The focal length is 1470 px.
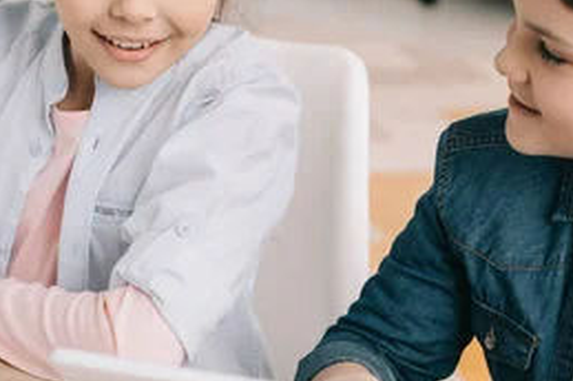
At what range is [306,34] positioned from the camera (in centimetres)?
370

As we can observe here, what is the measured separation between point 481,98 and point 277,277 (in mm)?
1890

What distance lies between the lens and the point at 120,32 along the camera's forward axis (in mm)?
1311

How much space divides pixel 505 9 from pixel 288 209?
2.55m

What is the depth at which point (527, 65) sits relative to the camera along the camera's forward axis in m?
1.13

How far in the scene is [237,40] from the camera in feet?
4.67

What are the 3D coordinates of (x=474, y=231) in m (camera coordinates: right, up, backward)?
(0.16, -0.03, -1.23)

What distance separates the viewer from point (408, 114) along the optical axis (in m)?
3.27

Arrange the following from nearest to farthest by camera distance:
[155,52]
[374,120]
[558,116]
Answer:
[558,116] < [155,52] < [374,120]

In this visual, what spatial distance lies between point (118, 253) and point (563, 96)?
1.59 feet

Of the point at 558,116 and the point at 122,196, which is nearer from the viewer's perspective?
the point at 558,116

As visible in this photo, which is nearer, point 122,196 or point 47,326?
point 47,326

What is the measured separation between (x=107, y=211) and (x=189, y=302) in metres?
0.19

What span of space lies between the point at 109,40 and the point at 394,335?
0.37m

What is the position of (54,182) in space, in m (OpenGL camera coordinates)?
(-0.22, 0.01, -1.41)

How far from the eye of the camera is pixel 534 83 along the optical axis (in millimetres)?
1127

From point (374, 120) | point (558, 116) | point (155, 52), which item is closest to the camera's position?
point (558, 116)

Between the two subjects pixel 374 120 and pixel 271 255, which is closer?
pixel 271 255

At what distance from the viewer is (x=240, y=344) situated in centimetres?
143

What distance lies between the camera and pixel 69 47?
56.9 inches

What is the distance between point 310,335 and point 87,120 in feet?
1.10

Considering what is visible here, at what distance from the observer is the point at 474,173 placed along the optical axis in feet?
4.08

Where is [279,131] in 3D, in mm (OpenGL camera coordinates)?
(-6, 55, -1380)
